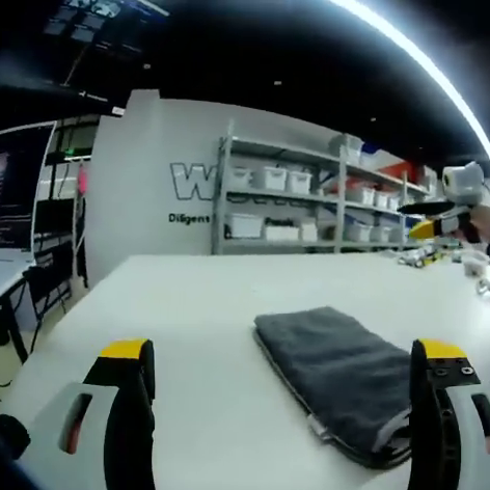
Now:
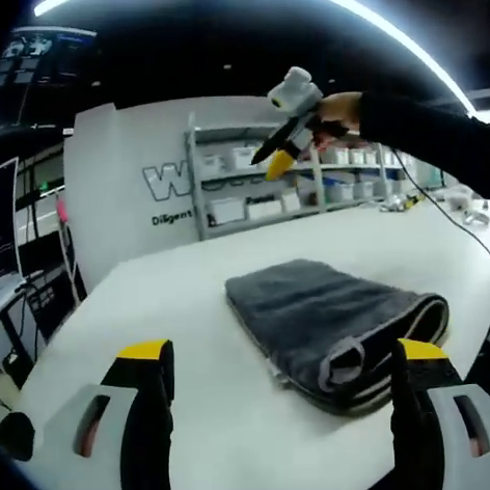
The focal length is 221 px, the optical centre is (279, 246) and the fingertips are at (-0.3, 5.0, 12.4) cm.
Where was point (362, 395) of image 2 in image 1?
[398, 451]
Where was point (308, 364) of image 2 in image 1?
[364, 430]
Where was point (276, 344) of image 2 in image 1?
[327, 405]
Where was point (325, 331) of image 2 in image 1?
[369, 396]
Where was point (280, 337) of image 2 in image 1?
[330, 398]
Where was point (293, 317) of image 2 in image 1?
[335, 376]
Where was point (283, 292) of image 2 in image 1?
[321, 344]
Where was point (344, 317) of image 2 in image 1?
[383, 383]
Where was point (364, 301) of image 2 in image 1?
[398, 369]
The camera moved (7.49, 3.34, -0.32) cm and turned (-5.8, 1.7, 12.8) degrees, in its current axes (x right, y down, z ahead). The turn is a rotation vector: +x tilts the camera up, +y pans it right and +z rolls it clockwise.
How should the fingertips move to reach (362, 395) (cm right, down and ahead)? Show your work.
In image 1: (398, 451)
Lens distortion: too large to triangulate
Depth by eye: about 13.0 cm
Right of the camera: about 6.3 cm
Down from the camera: about 11.2 cm
From the fingertips = (right, down, depth) - fingertips = (6.3, 11.2, 13.0) - (-0.3, 5.0, 12.4) = (6.6, 6.2, 0.6) cm
Is that point where the fingertips would close? no
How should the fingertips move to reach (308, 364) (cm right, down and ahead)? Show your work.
In image 1: (364, 430)
Lens distortion: too large to triangulate
Depth by eye: about 14.3 cm
Right of the camera: about 2.1 cm
Down from the camera: about 8.6 cm
From the fingertips = (right, down, depth) - fingertips = (2.1, 8.6, 14.3) - (-0.3, 5.0, 12.4) = (2.4, 3.6, 1.9) cm
Is that point where the fingertips would close? no
